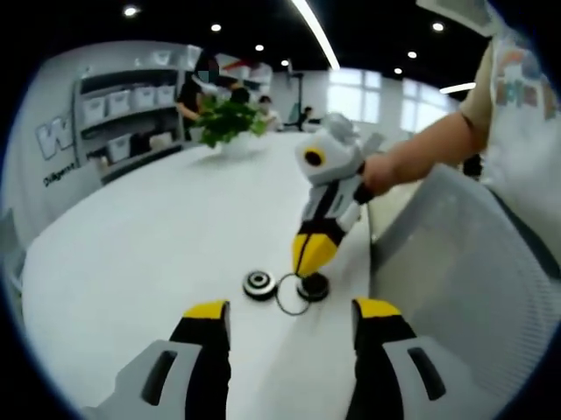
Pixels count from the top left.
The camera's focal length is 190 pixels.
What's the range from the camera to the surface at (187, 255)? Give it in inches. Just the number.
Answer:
11.2
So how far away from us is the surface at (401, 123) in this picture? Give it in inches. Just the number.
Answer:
146.6
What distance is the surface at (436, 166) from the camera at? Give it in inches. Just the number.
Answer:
8.2
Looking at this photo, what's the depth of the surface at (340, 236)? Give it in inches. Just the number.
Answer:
7.6
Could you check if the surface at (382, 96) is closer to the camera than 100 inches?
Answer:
no
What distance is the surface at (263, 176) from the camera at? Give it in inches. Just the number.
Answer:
24.2
